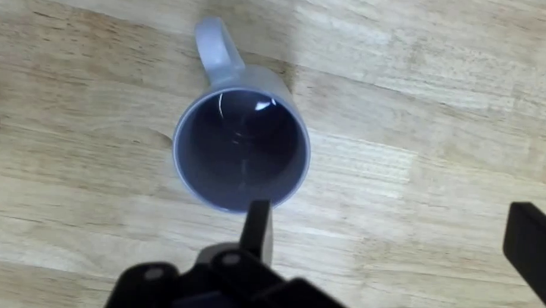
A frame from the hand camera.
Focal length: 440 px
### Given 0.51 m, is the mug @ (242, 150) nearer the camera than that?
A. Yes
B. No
A

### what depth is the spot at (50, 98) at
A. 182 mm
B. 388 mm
B

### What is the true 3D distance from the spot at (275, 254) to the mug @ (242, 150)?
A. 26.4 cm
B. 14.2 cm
B

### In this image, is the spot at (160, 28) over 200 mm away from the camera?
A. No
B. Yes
B

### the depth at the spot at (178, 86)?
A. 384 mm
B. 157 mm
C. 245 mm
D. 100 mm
A

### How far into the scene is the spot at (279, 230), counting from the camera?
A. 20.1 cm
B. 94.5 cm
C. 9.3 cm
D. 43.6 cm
D

